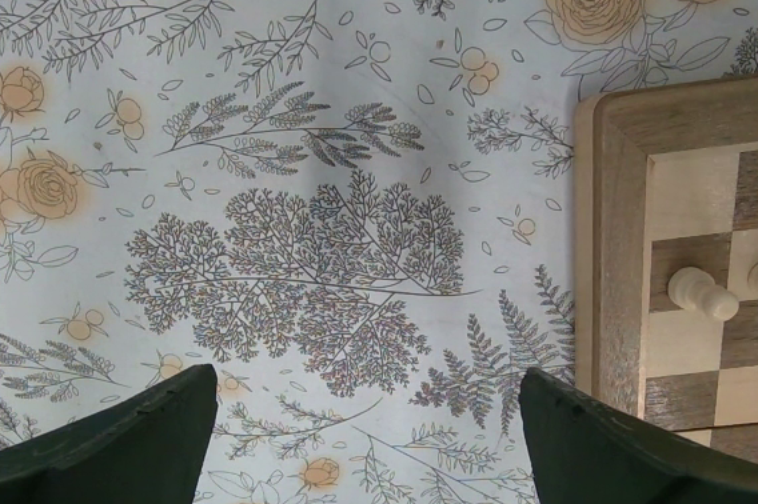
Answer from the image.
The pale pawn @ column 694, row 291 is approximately 1.3 cm in width.
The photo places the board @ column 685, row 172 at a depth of 19.3 cm.
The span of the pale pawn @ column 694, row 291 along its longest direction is 2.6 cm.
